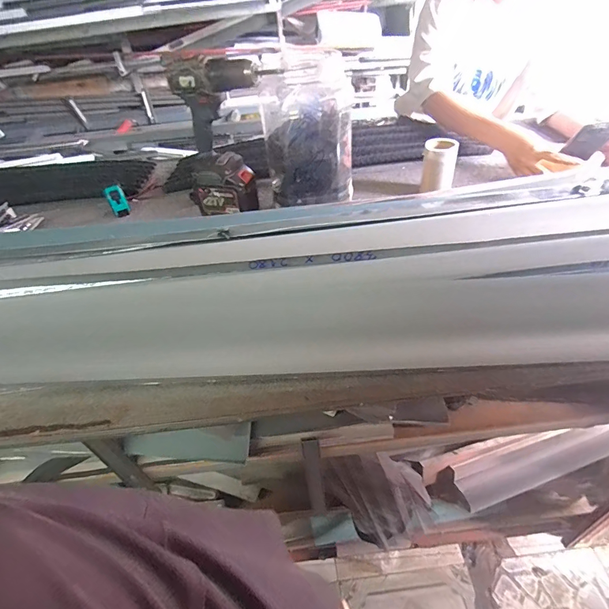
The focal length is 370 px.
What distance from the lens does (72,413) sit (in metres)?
0.46

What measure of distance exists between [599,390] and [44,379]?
83.7cm

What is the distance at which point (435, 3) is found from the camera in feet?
3.00

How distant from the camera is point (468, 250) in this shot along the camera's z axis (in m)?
0.53

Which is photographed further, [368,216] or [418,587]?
[418,587]

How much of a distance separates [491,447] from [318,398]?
64.6 cm

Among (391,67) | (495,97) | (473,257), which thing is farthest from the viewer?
(391,67)

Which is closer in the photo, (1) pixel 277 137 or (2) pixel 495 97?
(1) pixel 277 137

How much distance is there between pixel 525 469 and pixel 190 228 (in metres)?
0.89

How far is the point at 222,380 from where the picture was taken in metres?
0.46

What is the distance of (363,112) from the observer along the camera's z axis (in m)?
2.29

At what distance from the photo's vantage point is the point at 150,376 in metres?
0.45

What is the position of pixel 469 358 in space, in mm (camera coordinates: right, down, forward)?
(205, 68, 458)

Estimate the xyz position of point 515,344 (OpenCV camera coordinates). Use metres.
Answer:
(0.263, 0.049, 0.460)

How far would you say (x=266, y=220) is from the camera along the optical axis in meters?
0.64

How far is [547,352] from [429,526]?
860 millimetres

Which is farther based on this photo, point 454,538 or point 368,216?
point 454,538

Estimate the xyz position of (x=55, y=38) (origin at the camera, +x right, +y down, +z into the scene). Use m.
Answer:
(-1.047, -1.120, 1.550)

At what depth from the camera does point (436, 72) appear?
36.69 inches

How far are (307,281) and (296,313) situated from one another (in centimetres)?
6.0

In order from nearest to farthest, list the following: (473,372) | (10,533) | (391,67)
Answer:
(10,533) < (473,372) < (391,67)

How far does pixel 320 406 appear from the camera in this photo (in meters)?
0.45

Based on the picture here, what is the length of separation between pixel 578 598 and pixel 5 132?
115.98 inches
